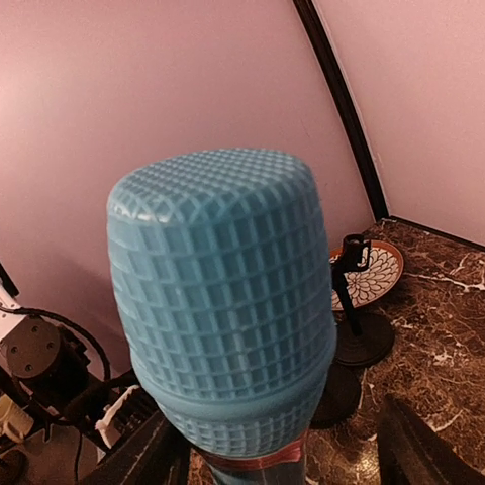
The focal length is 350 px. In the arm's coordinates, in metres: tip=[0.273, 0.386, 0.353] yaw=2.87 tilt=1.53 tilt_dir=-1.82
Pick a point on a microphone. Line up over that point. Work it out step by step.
Microphone: pixel (218, 253)
Where the gripper would land: (284, 419)
Gap right in the picture: about 0.014 m (measured in the arm's xy plane; from this camera angle, the point appears left of the landing spot)
Gap up in the picture: about -0.018 m (measured in the arm's xy plane; from this camera angle, the point appears above the landing spot)
Picture right, in the arm's axes = (cos(yaw), sin(yaw)) = (cos(2.87), sin(2.87)) = (-0.963, 0.268)
Picture up, in the arm's axes = (-sin(yaw), cos(yaw)) = (-0.268, -0.963)
Move = gap right * picture right + gap up * picture up = 0.014 * (-0.963, 0.268) + (-0.018) * (-0.268, -0.963) = (-0.009, 0.021) m
Target = tip + move = (0.273, 0.386) + (-0.009, 0.021) = (0.264, 0.407) m
Length of the move = sqrt((-0.009)^2 + 0.021^2) = 0.023 m
Lined up already (within 0.02 m)? 0.023 >= 0.02, so no
